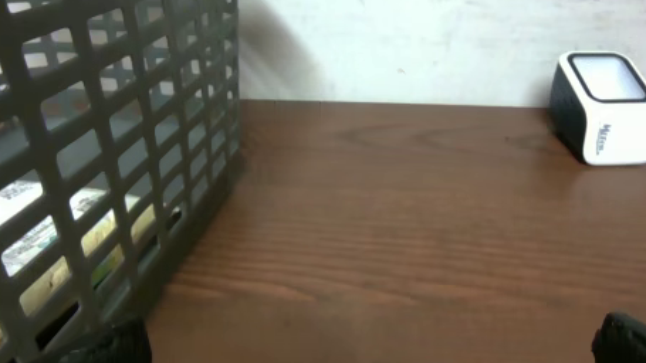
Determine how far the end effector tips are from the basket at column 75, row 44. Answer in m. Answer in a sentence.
It's 0.180 m.

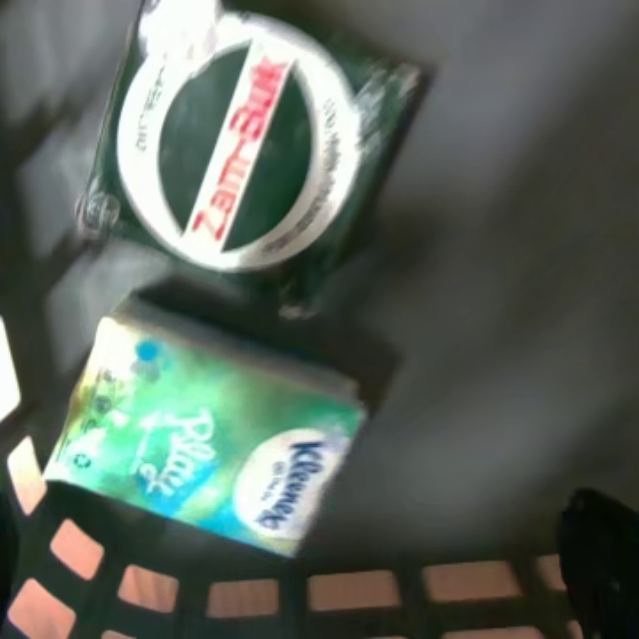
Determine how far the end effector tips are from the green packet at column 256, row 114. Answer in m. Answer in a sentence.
It's 0.089 m.

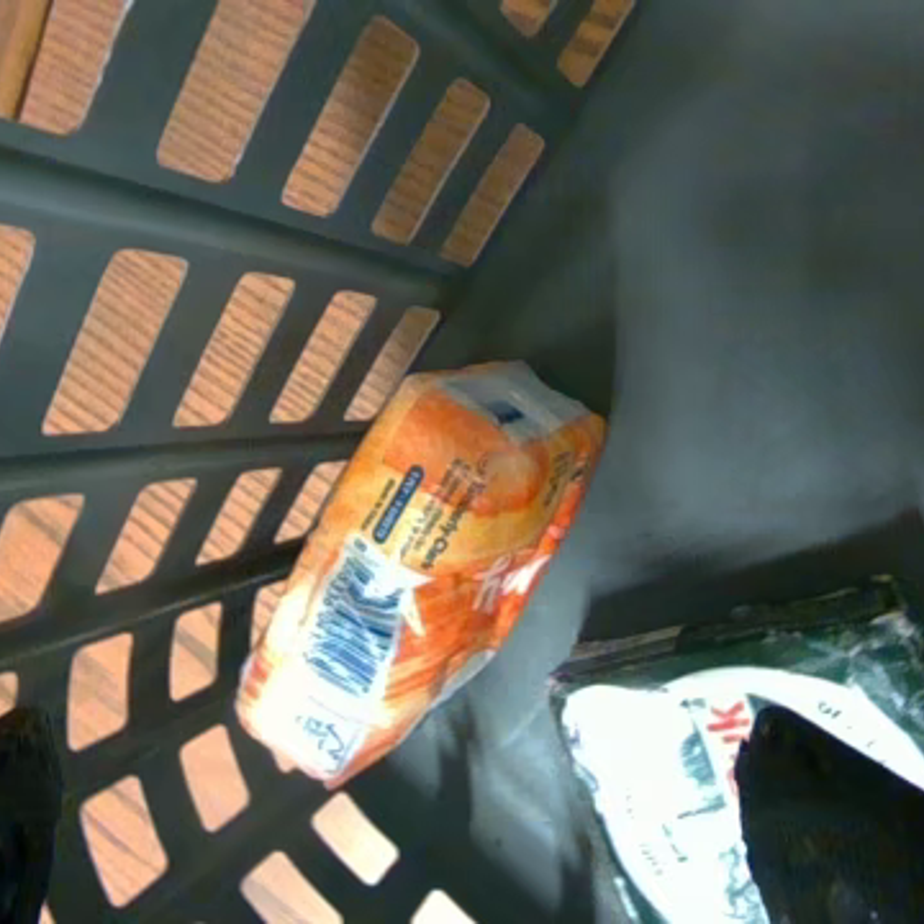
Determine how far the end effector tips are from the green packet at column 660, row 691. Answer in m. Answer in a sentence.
It's 0.073 m.

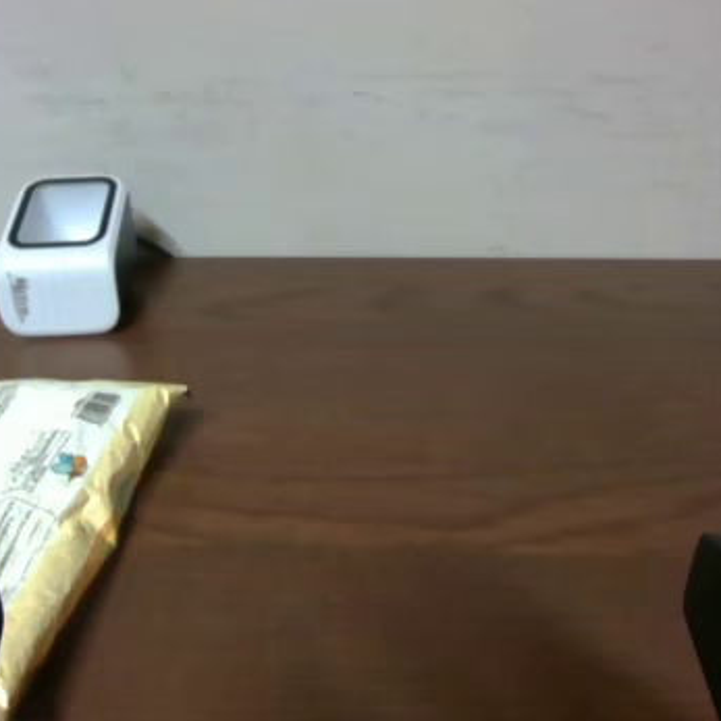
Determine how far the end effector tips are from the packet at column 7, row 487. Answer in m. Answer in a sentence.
It's 0.252 m.

